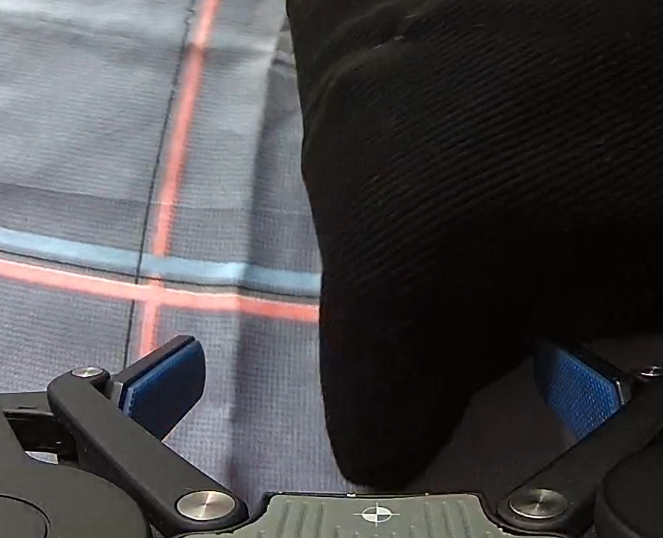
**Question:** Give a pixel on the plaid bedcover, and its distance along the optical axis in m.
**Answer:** (9, 84), 0.194 m

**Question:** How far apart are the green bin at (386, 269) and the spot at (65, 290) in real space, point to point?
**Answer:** Green bin not found

